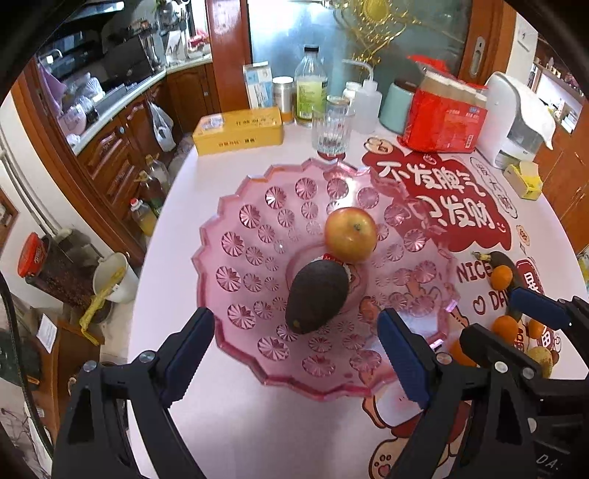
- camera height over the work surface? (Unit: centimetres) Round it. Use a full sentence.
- The camera is 25 cm above the work surface.
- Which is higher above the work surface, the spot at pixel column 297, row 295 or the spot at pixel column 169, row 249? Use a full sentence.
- Of the spot at pixel column 297, row 295 and the spot at pixel column 169, row 249, the spot at pixel column 297, row 295 is higher.
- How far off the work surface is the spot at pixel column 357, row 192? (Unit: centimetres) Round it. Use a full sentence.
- Relative to the work surface, the height of the spot at pixel column 357, row 192 is 5 cm.
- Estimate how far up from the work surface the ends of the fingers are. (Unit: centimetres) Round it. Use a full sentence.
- The tool tip's height over the work surface is 12 cm.
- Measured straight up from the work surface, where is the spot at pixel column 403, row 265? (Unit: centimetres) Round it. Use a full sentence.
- The spot at pixel column 403, row 265 is 3 cm above the work surface.
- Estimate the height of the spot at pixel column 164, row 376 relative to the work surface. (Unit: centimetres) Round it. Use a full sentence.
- Measured up from the work surface, the spot at pixel column 164, row 376 is at 17 cm.
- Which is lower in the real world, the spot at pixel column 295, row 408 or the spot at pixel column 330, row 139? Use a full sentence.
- Of the spot at pixel column 295, row 408 and the spot at pixel column 330, row 139, the spot at pixel column 295, row 408 is lower.
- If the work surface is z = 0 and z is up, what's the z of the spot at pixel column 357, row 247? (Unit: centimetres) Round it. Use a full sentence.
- Measured up from the work surface, the spot at pixel column 357, row 247 is at 5 cm.
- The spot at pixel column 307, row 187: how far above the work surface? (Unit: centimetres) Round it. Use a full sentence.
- Relative to the work surface, the height of the spot at pixel column 307, row 187 is 4 cm.
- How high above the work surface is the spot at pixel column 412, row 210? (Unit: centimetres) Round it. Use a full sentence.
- The spot at pixel column 412, row 210 is 6 cm above the work surface.
